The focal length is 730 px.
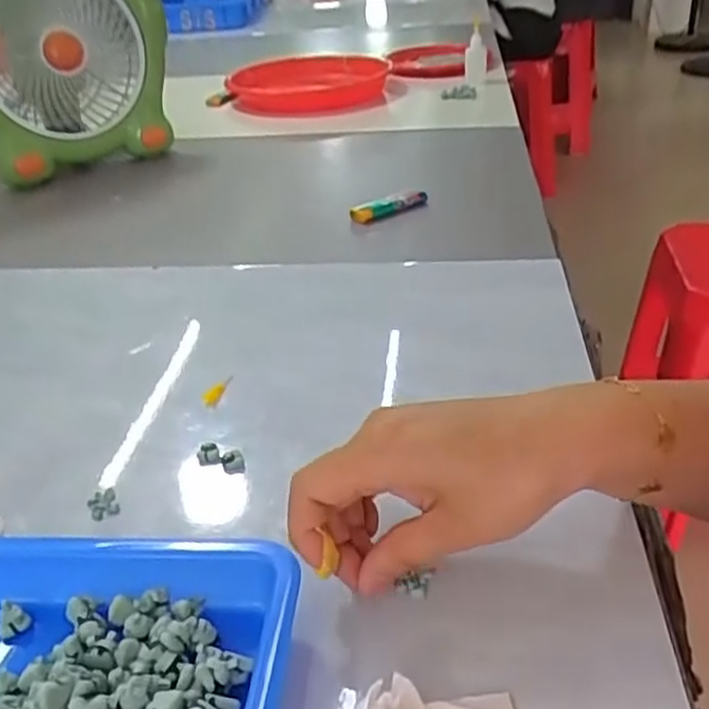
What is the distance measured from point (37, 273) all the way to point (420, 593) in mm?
451

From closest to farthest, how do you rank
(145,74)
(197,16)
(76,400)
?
(76,400) → (145,74) → (197,16)

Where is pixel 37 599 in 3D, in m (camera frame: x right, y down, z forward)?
(-0.136, 0.105, 0.313)

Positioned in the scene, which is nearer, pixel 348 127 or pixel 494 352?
pixel 494 352

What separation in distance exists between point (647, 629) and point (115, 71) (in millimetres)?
934

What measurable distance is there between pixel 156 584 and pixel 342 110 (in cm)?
84.7

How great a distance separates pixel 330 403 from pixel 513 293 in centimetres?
17.1

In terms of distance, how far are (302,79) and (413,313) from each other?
0.831m

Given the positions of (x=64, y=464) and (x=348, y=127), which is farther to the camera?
(x=348, y=127)

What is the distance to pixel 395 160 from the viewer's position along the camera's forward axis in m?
0.975

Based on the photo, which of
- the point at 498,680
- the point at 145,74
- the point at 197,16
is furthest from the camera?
the point at 197,16

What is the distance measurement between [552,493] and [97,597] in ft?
0.638

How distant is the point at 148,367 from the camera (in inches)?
18.94

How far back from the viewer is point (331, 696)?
27.2 cm

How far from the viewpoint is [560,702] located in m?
0.260

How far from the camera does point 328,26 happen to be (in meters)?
1.721

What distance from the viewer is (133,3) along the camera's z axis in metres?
0.872

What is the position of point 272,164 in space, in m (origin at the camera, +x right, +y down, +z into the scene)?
(-0.106, -0.248, 0.955)

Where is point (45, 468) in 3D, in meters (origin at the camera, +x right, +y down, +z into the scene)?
(-0.174, 0.064, 0.414)

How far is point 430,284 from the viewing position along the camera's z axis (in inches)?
21.16

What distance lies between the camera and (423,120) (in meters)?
0.970

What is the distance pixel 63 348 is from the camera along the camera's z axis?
1.661 ft

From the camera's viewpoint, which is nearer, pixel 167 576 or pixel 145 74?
pixel 167 576
